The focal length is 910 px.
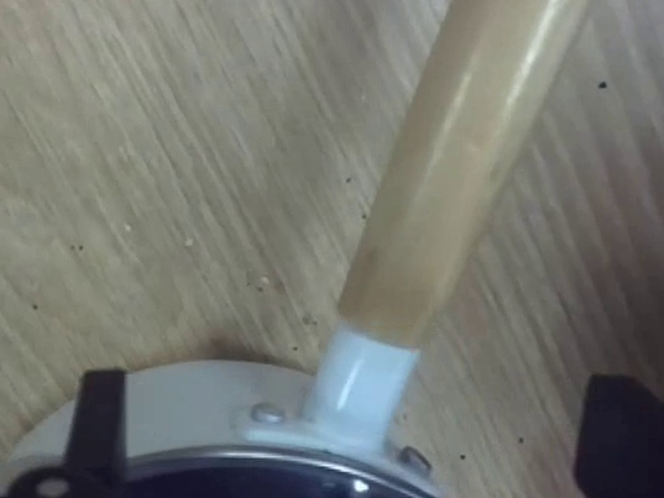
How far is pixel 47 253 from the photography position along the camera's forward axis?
0.843 ft

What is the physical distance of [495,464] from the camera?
0.931 ft

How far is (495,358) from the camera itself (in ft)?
0.915

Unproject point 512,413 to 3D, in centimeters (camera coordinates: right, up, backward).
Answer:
(5.3, -5.0, -28.2)

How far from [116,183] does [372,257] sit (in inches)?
3.85

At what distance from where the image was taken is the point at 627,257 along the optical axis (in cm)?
27.9

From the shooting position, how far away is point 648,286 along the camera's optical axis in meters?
0.281

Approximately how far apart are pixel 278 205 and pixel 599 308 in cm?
9.9

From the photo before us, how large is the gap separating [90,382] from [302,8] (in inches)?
5.73

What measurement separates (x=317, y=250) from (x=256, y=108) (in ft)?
0.146

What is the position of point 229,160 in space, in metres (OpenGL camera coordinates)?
(-0.030, 0.025, -0.260)

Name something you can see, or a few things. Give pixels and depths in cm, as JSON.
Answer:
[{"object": "handle", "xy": [491, 110], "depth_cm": 18.2}]

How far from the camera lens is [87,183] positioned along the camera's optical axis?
0.255 metres

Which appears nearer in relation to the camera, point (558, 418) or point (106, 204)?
point (106, 204)

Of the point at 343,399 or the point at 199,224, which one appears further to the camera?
the point at 199,224

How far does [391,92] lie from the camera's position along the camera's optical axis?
263mm

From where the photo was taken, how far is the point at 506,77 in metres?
0.181

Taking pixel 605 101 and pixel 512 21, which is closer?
pixel 512 21
